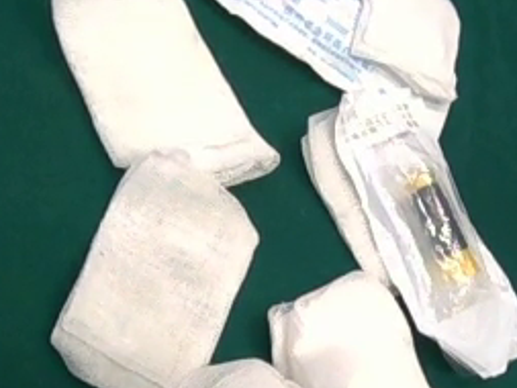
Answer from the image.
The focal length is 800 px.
Give the true size of the long white packet located at (460, 297) along its longest axis. Answer in centimeters. Answer in a sentence.
In the real world, the longest dimension of the long white packet located at (460, 297) is about 11.4 cm.
